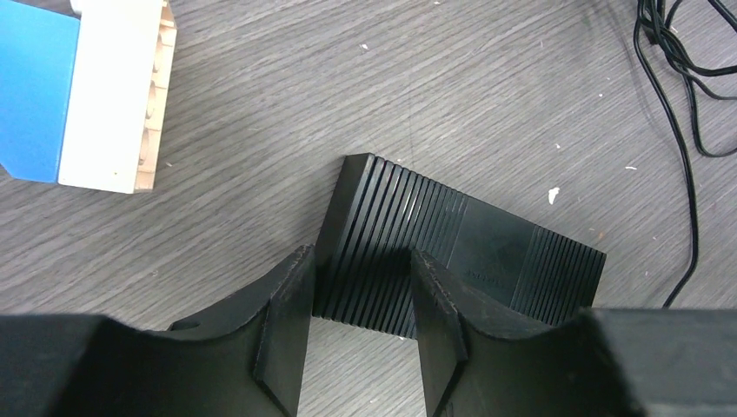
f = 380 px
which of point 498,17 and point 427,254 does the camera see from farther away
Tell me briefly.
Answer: Of the pair point 498,17 and point 427,254, the one farther out is point 498,17.
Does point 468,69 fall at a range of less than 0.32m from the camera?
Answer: Yes.
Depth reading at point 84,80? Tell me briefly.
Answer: The distance between the lens and point 84,80 is 0.106m.
